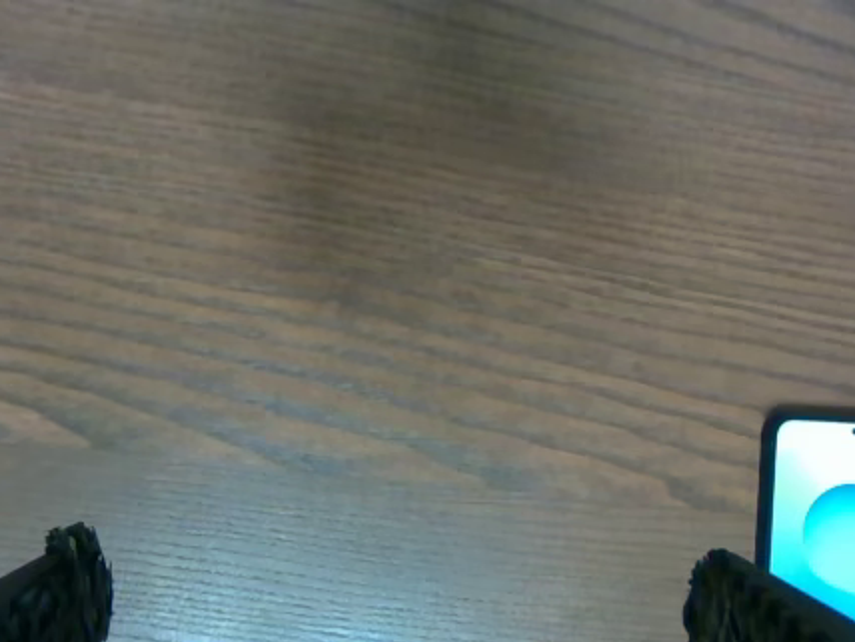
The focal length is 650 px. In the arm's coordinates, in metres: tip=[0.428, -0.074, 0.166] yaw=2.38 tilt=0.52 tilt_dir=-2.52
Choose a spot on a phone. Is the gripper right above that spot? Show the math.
Phone: at (848, 459)
Spot straight below the gripper: (349, 465)
Gap right in the picture ≈ 0.212 m
Gap up in the picture ≈ 0.003 m
Picture right, in the arm's axes = (cos(yaw), sin(yaw)) = (cos(2.38), sin(2.38)) = (-0.724, 0.690)
Picture up, in the arm's axes = (-sin(yaw), cos(yaw)) = (-0.690, -0.724)
Move = gap right × picture right + gap up × picture up = 0.212 × (-0.724, 0.690) + 0.003 × (-0.690, -0.724) = (-0.156, 0.144) m
Goal = tip + move = (0.428, -0.074) + (-0.156, 0.144) = (0.272, 0.070) m
Distance to move = √((-0.156)² + 0.144²) = 0.212 m
Lined up (within 0.02 m)? 0.212 ≥ 0.02, so no
